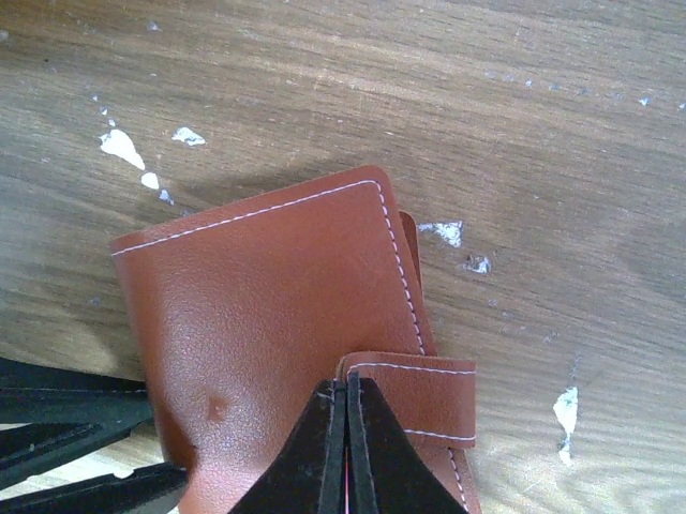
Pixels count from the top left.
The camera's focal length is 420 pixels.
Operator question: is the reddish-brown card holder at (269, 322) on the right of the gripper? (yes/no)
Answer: no
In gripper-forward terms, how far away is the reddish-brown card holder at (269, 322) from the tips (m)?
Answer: Looks like 0.013m.
